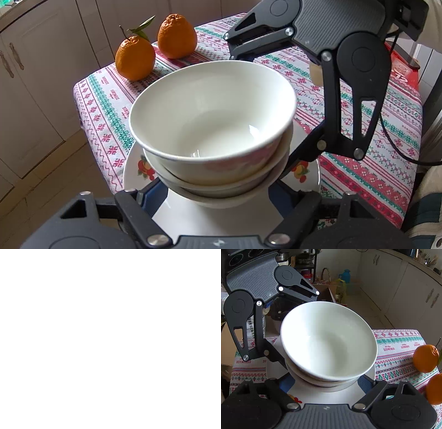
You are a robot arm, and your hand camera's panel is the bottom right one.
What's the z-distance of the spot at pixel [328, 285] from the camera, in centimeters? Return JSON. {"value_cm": 90.6}
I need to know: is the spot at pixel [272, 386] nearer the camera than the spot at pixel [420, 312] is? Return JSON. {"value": true}
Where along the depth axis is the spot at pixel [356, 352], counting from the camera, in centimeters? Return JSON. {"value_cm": 13.3}
